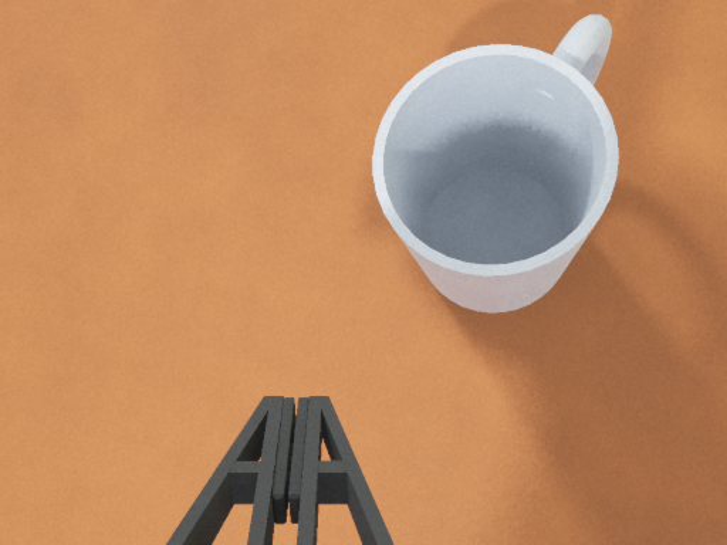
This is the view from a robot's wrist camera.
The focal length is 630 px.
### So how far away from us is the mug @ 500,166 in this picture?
Roughly 272 millimeters

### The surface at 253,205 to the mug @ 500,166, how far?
Roughly 116 millimeters

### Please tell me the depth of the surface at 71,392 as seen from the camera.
Roughly 305 millimeters

